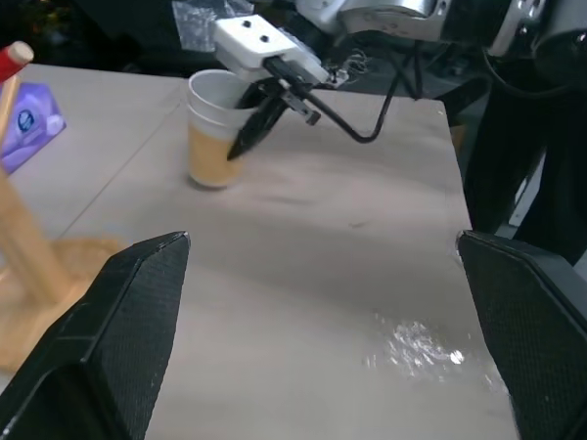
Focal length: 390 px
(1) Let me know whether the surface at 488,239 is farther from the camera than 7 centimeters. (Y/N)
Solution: Y
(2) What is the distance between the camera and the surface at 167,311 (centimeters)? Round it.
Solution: Its depth is about 8 centimeters.
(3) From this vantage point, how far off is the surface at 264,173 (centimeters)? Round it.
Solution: 45 centimeters.
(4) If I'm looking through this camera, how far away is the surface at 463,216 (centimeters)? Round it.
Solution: About 40 centimeters from the camera.
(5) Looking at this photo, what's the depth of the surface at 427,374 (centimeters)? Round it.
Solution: Maybe 27 centimeters.
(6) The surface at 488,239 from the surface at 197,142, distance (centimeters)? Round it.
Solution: Best guess: 34 centimeters.
